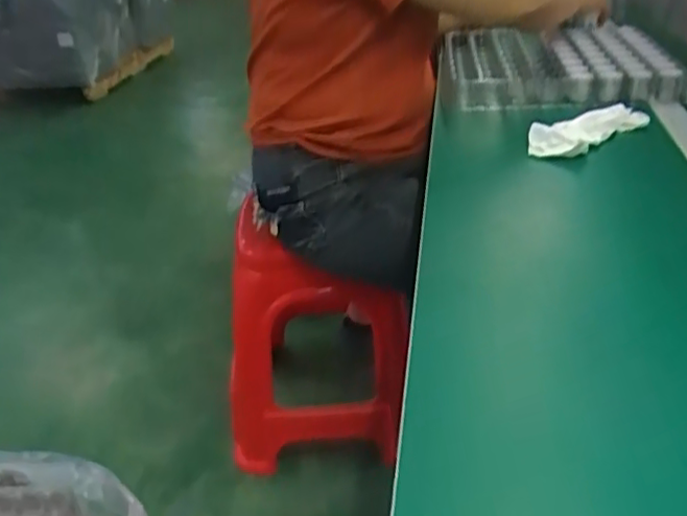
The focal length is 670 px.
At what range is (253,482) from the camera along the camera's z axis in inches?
52.05

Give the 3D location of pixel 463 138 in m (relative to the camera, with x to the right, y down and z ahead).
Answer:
(0.167, -0.167, 0.942)

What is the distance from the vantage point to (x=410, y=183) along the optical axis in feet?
3.734

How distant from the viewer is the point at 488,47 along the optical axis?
3.791 feet

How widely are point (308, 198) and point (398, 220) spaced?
14.4cm

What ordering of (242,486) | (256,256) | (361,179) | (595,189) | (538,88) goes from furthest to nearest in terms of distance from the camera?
(242,486) → (256,256) → (361,179) → (538,88) → (595,189)

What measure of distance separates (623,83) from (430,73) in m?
0.320

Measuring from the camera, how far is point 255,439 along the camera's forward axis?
4.438 feet

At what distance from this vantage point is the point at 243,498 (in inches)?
50.92

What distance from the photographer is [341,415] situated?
1287mm

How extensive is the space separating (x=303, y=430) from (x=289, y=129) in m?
0.613

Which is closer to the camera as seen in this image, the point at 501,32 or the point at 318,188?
the point at 318,188

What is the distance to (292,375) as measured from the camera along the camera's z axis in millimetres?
1504

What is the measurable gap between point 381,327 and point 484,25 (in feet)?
1.920

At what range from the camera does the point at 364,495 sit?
1.238 m

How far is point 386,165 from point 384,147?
4.1 centimetres

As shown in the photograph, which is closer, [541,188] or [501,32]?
[541,188]

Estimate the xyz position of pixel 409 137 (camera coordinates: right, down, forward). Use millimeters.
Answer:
(102, -185, 1035)

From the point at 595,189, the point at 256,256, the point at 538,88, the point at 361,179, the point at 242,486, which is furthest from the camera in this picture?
the point at 242,486

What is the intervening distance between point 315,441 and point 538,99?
29.62 inches

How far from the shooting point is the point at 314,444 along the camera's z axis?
1.310 metres

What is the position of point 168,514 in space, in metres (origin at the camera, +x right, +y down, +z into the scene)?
(-0.334, 0.489, 1.287)

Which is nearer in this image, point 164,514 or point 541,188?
point 541,188
